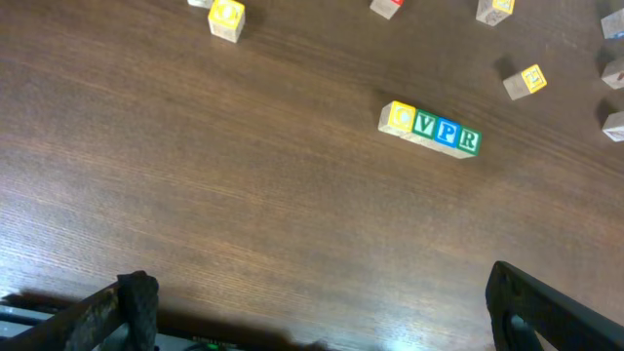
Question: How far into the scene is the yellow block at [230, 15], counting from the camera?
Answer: approximately 32.9 centimeters

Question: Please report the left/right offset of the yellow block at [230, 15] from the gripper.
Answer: left by 8.6 centimeters

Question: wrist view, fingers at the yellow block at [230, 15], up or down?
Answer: up

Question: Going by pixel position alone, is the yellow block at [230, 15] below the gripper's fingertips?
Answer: no

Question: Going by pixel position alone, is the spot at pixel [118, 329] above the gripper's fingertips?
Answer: no

